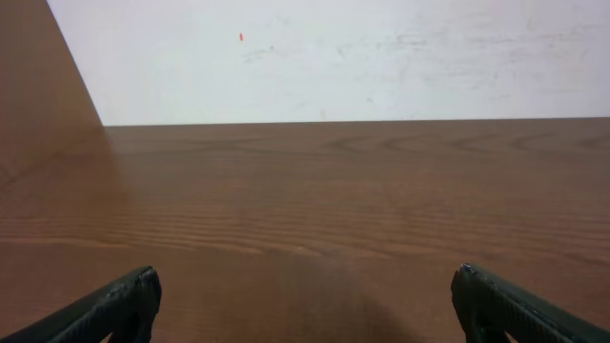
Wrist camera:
<question>How far is the point at column 263, row 183 from where the picture was taken in cm? Number only.</question>
<answer>43.6</answer>
<question>Who's closer to the camera, the point at column 107, row 38 or the point at column 528, row 160?</question>
<answer>point at column 528, row 160</answer>
<question>At what distance from the camera does the point at column 396, row 30 appear in cm? Number only.</question>
<answer>49.5</answer>
<question>Need to know the nearer one: the point at column 579, row 30 or the point at column 542, row 207.</question>
<answer>point at column 542, row 207</answer>
<question>Need depth of the point at column 314, row 198 from the camera. Report lengths in cm. Number only.</question>
<answer>40.0</answer>
<question>Straight-line distance, the point at column 396, row 30 to the point at column 528, row 160 in cm? Number only.</question>
<answer>28.0</answer>
